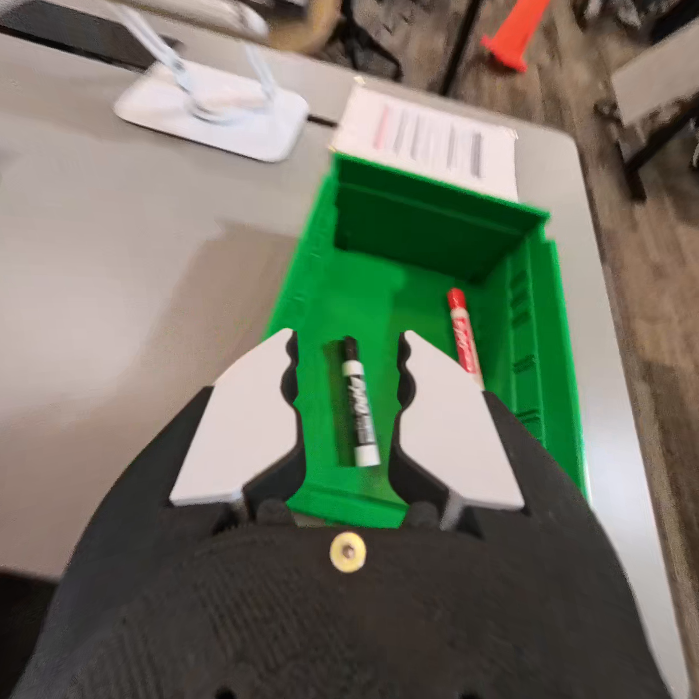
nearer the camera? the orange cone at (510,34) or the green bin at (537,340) The green bin
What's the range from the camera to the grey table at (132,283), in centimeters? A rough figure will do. 30cm
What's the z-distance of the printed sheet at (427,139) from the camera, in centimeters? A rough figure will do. 47cm
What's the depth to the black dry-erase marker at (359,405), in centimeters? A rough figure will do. 26cm
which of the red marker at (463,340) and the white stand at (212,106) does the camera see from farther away The white stand
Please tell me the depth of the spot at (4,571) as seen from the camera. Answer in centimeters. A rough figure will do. 20cm
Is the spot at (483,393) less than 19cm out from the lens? Yes
